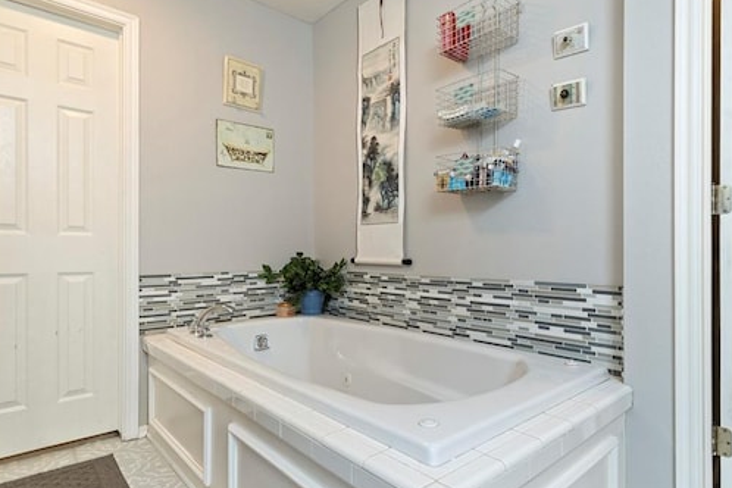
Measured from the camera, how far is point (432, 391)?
5.81 ft

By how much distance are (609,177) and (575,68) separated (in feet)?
1.36

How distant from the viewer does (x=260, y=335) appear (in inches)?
90.6

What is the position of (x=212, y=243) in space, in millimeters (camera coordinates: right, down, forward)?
(-839, -4, 2441)

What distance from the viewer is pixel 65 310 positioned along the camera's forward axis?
2066mm

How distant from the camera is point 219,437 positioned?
1.45 metres

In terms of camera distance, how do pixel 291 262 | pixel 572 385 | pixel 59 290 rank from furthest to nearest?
pixel 291 262 > pixel 59 290 > pixel 572 385

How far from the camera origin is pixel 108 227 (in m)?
2.17

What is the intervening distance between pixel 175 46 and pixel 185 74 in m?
0.14

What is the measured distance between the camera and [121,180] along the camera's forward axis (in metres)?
2.19

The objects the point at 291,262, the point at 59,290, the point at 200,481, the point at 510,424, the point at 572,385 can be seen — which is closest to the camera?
the point at 510,424

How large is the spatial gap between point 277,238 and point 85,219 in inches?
38.3

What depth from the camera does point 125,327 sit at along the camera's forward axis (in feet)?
7.11

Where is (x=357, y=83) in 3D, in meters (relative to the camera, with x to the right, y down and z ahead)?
(-0.04, -0.92, 2.50)

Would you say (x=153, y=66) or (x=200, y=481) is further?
(x=153, y=66)

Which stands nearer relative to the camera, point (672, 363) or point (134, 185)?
point (672, 363)

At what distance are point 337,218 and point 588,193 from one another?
1.51 m

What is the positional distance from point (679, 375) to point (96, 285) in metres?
2.38

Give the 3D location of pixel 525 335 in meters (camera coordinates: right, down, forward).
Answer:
(0.62, 0.36, 1.65)

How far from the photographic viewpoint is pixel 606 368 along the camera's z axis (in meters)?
1.41

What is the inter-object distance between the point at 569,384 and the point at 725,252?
60cm

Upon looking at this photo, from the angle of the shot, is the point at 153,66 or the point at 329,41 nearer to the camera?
the point at 153,66

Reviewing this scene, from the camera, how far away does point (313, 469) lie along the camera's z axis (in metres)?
1.03
